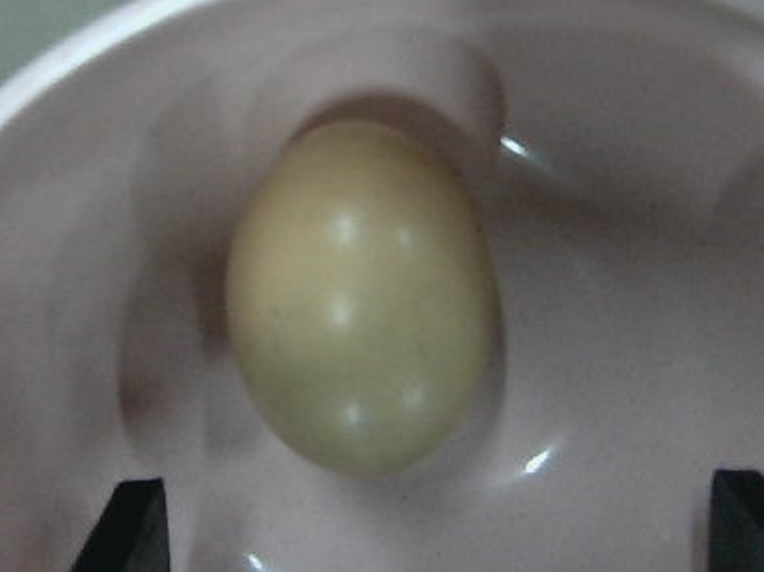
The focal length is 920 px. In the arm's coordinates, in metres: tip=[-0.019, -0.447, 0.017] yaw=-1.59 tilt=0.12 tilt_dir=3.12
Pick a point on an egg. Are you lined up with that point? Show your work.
Egg: pixel (362, 284)
Going straight down, the gripper lands at: (426, 457)
Offset right in the image ≈ -0.011 m
Offset up in the image ≈ 0.046 m
Image right, in the arm's axes = (cos(yaw), sin(yaw)) = (cos(-1.59), sin(-1.59)) = (-0.019, -1.000)
Image up, in the arm's axes = (-sin(yaw), cos(yaw)) = (1.000, -0.019)
Move = offset right × image right + offset up × image up = -0.011 × (-0.019, -1.000) + 0.046 × (1.000, -0.019) = (0.046, 0.010) m
New position = tip + move = (-0.019, -0.447) + (0.046, 0.010) = (0.027, -0.437) m
Distance to move = √(0.046² + 0.010²) = 0.047 m
Lined up (within 0.02 m)? 0.047 ≥ 0.02, so no
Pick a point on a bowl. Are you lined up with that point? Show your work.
Bowl: pixel (739, 224)
Going straight down, the gripper lands at: (426, 457)
Offset right in the image ≈ 0.046 m
Offset up in the image ≈ 0.052 m
Image right, in the arm's axes = (cos(yaw), sin(yaw)) = (cos(-1.59), sin(-1.59)) = (-0.019, -1.000)
Image up, in the arm's axes = (-sin(yaw), cos(yaw)) = (1.000, -0.019)
Move = offset right × image right + offset up × image up = 0.046 × (-0.019, -1.000) + 0.052 × (1.000, -0.019) = (0.051, -0.047) m
New position = tip + move = (-0.019, -0.447) + (0.051, -0.047) = (0.032, -0.494) m
Distance to move = √(0.051² + (-0.047)²) = 0.069 m
Lined up (within 0.02 m)? 0.069 ≥ 0.02, so no
